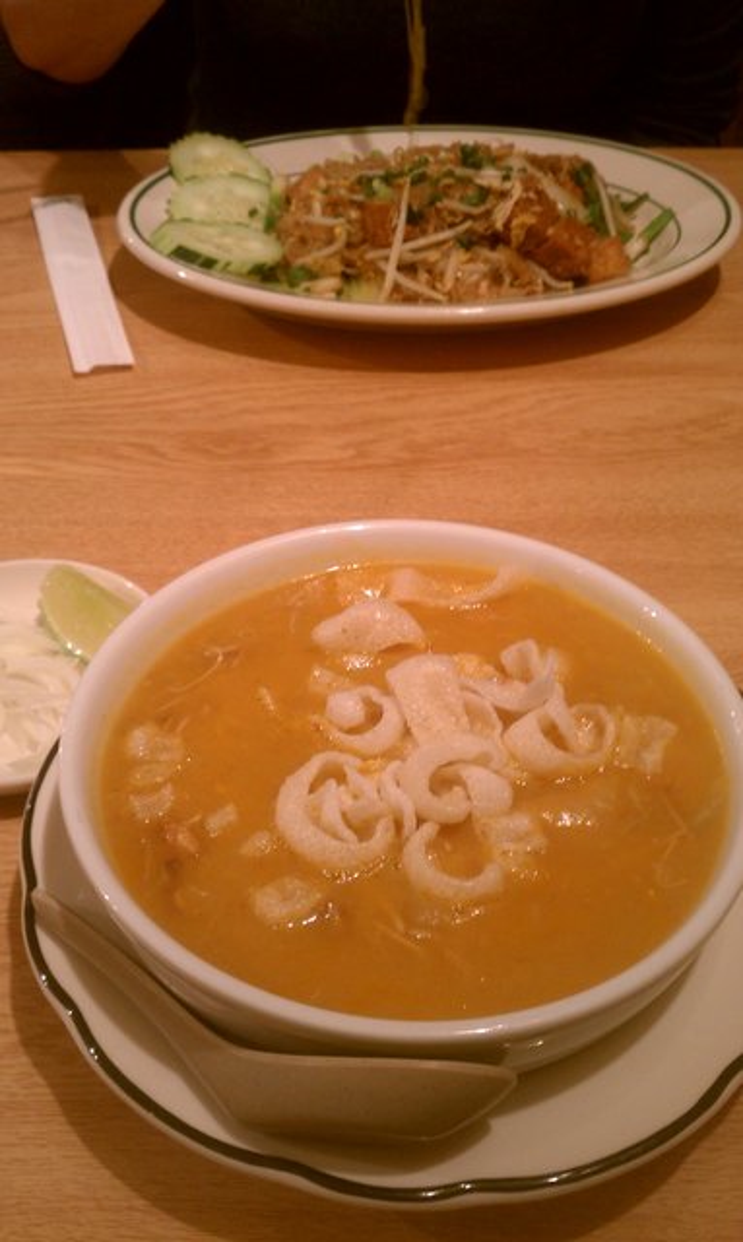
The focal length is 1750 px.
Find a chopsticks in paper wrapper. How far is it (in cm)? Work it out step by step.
Location: (80, 284)
Endpoints: (53, 196), (105, 365)
Size in pixels = sqrt((105 - 53)^2 + (365 - 196)^2) = 177 px
True size: about 8.0 cm
Distance = focal length * true size / size in pixels = 1750 * 8.0 / 177 = 79.1 cm
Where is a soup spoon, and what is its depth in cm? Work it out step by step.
Location: (295, 1074)
Endpoints: (35, 915), (462, 1128)
Size in pixels = sqrt((462 - 35)^2 + (1128 - 915)^2) = 477 px
True size: about 11.8 cm
Distance = focal length * true size / size in pixels = 1750 * 11.8 / 477 = 43.3 cm
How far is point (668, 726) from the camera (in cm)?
50.1
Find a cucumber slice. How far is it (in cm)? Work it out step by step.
Location: (218, 245)
Endpoints: (152, 235), (280, 255)
Size in pixels = sqrt((280 - 152)^2 + (255 - 235)^2) = 130 px
True size: about 5.9 cm
Distance = focal length * true size / size in pixels = 1750 * 5.9 / 130 = 79.4 cm
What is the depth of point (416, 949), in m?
0.458
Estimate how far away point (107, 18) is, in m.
0.926
